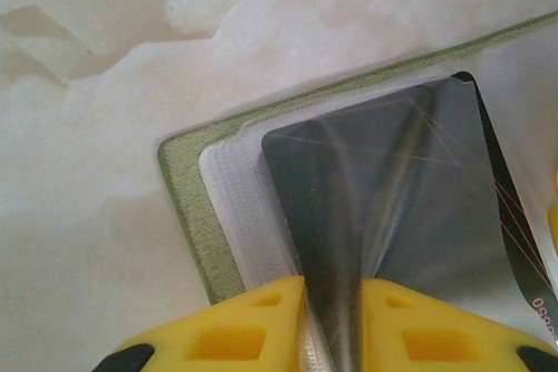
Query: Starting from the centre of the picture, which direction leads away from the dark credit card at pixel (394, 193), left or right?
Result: left
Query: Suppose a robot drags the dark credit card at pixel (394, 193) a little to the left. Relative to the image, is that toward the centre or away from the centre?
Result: toward the centre
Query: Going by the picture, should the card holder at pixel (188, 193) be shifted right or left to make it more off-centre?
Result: left
